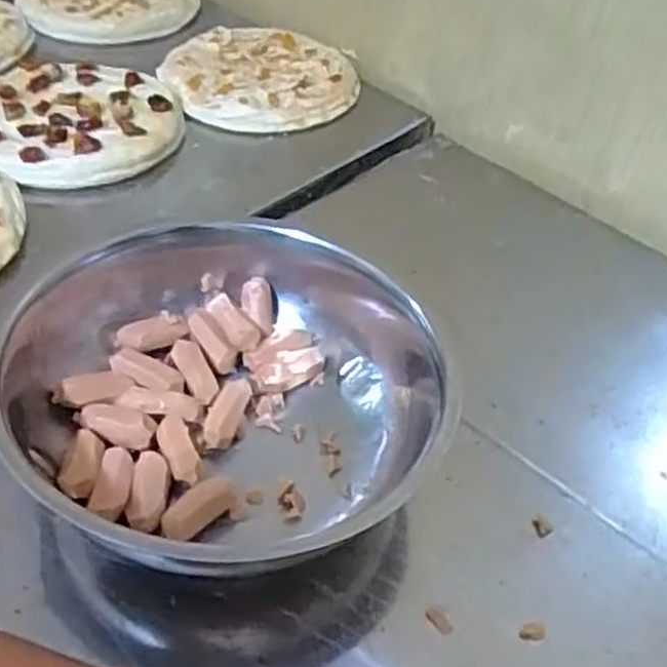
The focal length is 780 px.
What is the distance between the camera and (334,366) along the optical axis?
0.540 m

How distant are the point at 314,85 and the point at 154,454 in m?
0.457

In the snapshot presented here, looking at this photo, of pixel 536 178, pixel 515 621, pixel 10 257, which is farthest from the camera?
pixel 536 178

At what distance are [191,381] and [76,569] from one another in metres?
0.131

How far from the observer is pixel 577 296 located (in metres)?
0.696

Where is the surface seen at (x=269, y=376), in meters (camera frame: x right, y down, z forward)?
(-0.043, 0.028, 0.519)

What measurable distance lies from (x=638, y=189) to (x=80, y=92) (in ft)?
1.705

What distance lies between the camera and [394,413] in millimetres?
501

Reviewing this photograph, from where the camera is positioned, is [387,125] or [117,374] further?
[387,125]

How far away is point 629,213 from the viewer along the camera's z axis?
71.9cm

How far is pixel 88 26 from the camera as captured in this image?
0.858 m

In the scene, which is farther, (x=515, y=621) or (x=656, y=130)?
(x=656, y=130)

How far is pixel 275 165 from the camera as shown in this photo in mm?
730

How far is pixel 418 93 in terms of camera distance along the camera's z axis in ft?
2.756

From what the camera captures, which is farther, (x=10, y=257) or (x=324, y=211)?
(x=324, y=211)

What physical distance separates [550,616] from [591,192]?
0.430 m

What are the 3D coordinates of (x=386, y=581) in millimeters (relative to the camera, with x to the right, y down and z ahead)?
(31, 145, 460)

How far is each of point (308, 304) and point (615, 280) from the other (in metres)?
0.305

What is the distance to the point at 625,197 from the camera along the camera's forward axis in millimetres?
714

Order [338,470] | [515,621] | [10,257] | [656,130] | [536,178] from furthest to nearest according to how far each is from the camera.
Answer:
[536,178], [656,130], [10,257], [338,470], [515,621]

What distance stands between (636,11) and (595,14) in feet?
0.117

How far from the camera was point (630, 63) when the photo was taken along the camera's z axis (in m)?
0.657

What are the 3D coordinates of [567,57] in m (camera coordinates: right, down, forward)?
(0.207, -0.244, 0.693)
